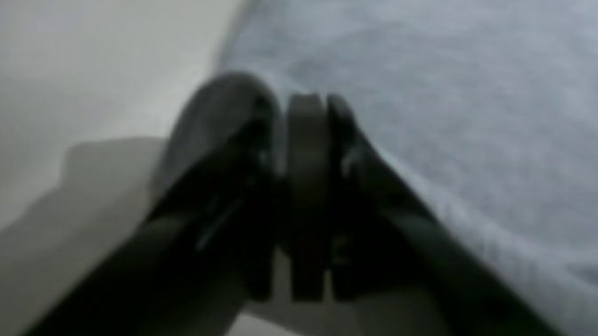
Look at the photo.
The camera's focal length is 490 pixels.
In this photo, of point 413,7 and point 77,87, the one closer to the camera is point 77,87.
From the camera's viewpoint, the closer of point 53,282 and point 434,46 is point 53,282.
Judging by eye, point 561,27 is 24.8 centimetres from the camera.
When point 294,38 and point 538,69 are compared by distance to the camera, the closer is point 294,38.
Point 53,282 lies at a distance from point 561,27 of about 25.6 centimetres.
The vector from point 77,87 to point 294,38 has a length of 8.1 centimetres.
